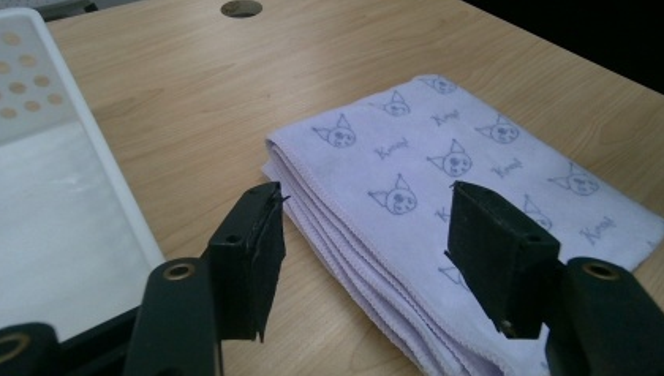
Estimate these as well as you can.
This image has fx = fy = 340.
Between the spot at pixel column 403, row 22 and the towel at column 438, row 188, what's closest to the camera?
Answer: The towel at column 438, row 188.
